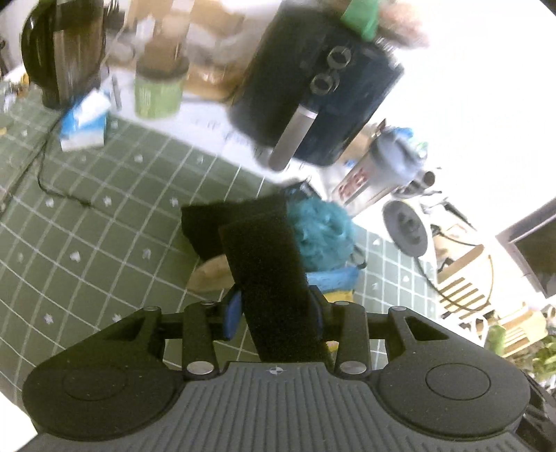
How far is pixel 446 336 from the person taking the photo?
6.6 cm

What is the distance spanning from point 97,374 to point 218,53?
0.646m

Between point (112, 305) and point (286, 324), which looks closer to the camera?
point (286, 324)

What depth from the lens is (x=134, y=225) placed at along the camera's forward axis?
1.048 ft

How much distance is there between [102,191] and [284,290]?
33.4 centimetres

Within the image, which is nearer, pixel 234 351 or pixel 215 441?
pixel 215 441

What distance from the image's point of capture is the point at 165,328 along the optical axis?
87 mm

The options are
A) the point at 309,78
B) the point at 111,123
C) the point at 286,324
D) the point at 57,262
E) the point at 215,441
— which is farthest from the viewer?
the point at 111,123

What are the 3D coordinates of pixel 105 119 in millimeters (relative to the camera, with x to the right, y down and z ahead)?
(-281, -182, 328)

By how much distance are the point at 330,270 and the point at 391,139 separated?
0.217m

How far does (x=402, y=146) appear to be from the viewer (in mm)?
339

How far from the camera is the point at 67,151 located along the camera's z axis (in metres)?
0.312

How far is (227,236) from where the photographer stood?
0.435 feet

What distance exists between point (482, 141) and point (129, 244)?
3.172ft

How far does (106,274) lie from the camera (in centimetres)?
27.7

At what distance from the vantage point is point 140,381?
0.047 meters

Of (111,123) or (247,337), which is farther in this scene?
(111,123)

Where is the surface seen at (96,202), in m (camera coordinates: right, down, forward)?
(-0.259, -0.041, 0.308)

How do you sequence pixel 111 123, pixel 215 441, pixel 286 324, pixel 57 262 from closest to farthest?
pixel 215 441, pixel 286 324, pixel 57 262, pixel 111 123

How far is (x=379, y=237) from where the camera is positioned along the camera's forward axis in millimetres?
500

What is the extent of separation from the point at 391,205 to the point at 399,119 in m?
0.325

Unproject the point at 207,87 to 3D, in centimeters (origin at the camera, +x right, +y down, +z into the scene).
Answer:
(-15.0, -31.4, 49.3)

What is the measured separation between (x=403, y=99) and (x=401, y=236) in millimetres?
420
